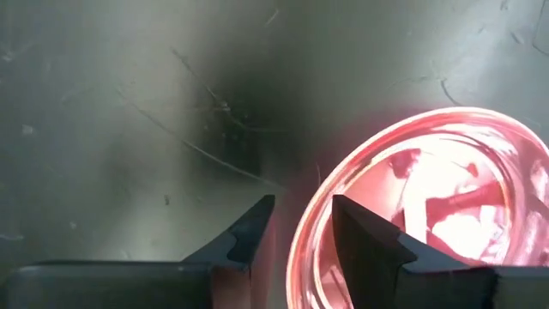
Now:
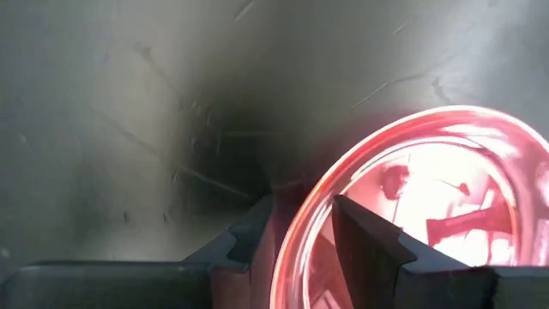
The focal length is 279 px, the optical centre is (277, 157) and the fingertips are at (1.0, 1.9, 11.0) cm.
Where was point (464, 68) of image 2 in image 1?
[471, 70]
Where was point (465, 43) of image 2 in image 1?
[472, 45]
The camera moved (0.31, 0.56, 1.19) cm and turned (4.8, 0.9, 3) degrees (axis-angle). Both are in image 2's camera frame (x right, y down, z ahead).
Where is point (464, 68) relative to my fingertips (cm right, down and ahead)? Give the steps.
In image 1: (471, 70)
Lens distortion: small
Corrected for the turn = (471, 70) rotated by (-4.8, -0.9, -3) degrees = (456, 86)
Disparity in y = 86 − 68 = 18 px
Pixels from centre = 86 − 157 = -71 px
Depth = (focal length × move down − pixels from centre × move ahead) / disparity = (279 × 0.56 − (-71) × 1.19) / 18 = (156.24 − (-84.49)) / 18 = 240.73 / 18 = 13.4 cm
Right of the camera ≈ 9.2 cm
Down from the camera ≈ -4.3 cm
Offset = (right, down, depth) − fingertips = (9.2, -4.3, 13.4) − (1.0, 1.9, 11.0) = (8.2, -6.2, 2.4) cm
Between the fingers? no
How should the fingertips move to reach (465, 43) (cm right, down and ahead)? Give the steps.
In image 1: (472, 45)
Lens distortion: small
Corrected for the turn = (472, 45) rotated by (-4.8, -0.9, -3) degrees = (455, 63)
Disparity in y = 63 − 43 = 20 px
Pixels from centre = 63 − 157 = -94 px
Depth = (focal length × move down − pixels from centre × move ahead) / disparity = (279 × 0.56 − (-94) × 1.19) / 20 = (156.24 − (-111.86)) / 20 = 268.1 / 20 = 13.4 cm
Right of the camera ≈ 9.2 cm
Down from the camera ≈ -5.6 cm
Offset = (right, down, depth) − fingertips = (9.2, -5.6, 13.4) − (1.0, 1.9, 11.0) = (8.2, -7.5, 2.4) cm
Between the fingers? no
